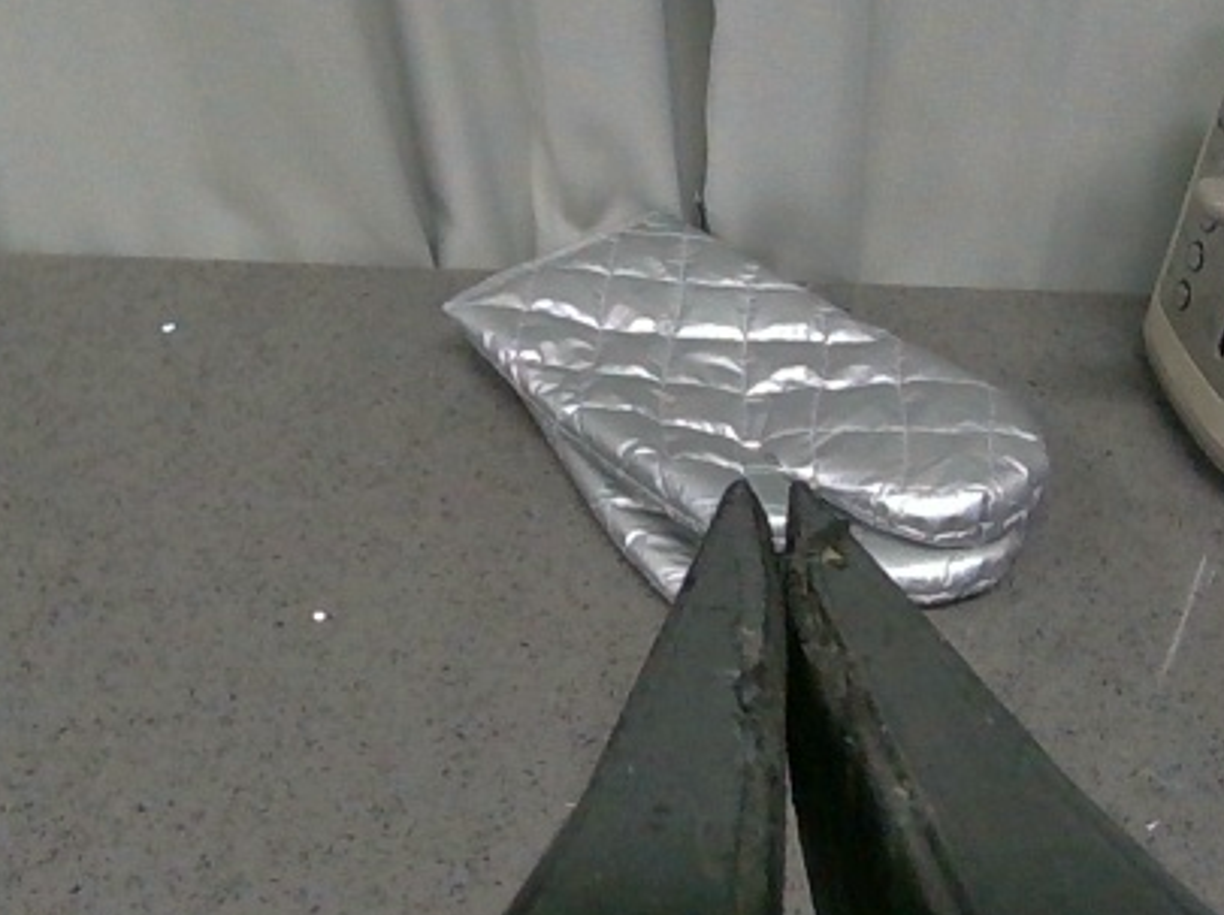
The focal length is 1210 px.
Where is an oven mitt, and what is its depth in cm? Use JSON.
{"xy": [675, 369], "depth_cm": 56.1}
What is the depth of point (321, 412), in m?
0.58
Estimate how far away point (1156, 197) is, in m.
0.63
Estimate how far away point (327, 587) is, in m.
0.48
